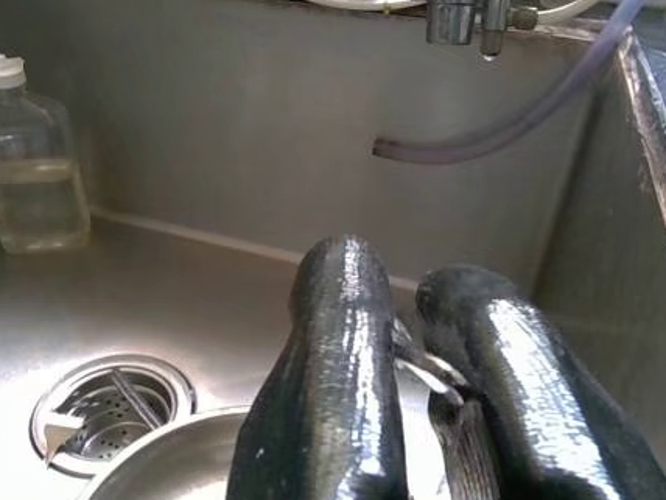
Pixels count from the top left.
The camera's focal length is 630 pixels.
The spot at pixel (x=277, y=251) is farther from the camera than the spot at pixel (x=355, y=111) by 9.0 cm.
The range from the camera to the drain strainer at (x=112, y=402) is 42.8 cm.
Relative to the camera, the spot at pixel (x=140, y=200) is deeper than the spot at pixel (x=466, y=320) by 50.3 cm.
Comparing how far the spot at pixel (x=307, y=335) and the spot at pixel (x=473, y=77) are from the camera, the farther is the spot at pixel (x=473, y=77).
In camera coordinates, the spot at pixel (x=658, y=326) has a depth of 17.3 cm.
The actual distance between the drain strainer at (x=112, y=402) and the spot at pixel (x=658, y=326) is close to 36.2 cm.
